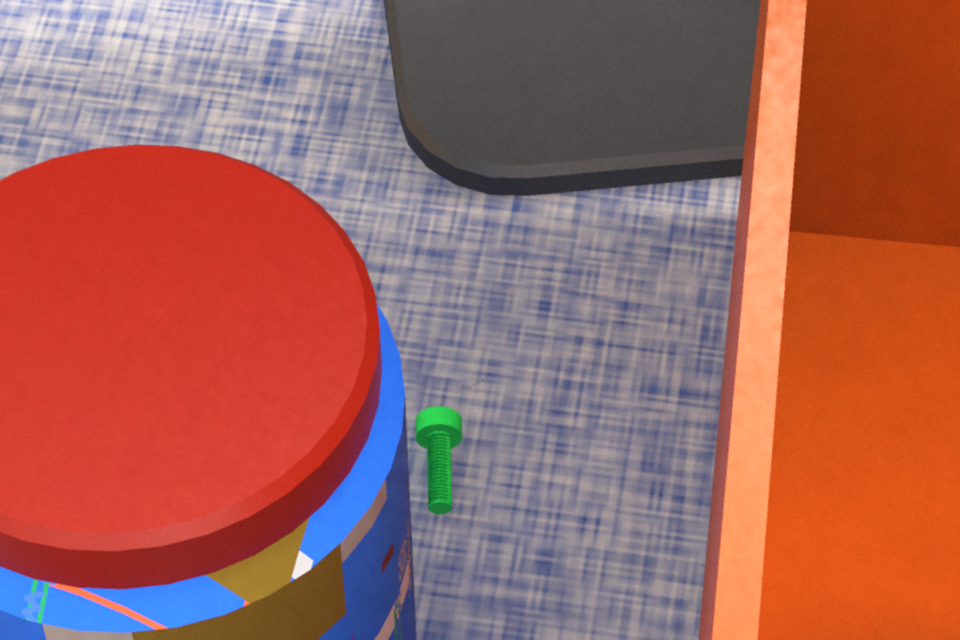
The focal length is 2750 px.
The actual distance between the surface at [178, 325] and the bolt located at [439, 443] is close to 0.12 m.
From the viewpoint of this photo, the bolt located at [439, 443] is 0.55 m away.
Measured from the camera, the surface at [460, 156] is 0.60 m away.
